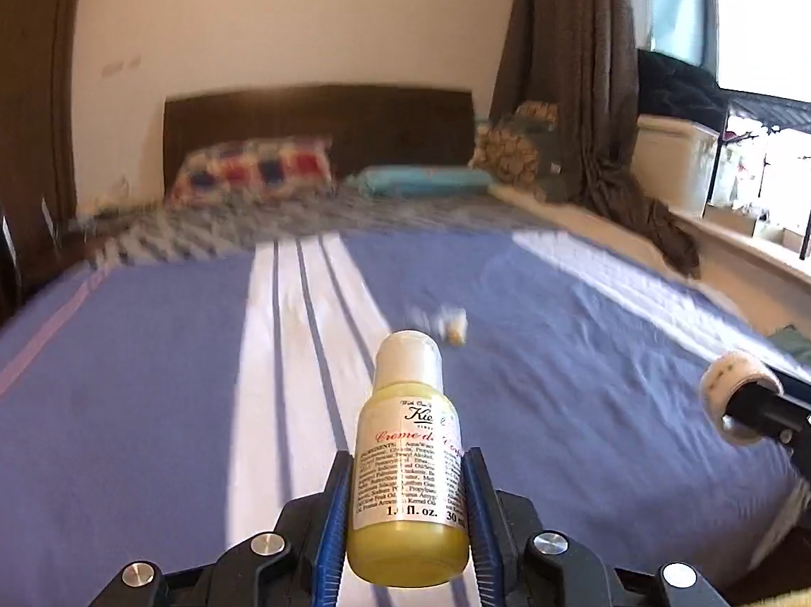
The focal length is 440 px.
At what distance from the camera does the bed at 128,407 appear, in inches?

16.1

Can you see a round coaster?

no

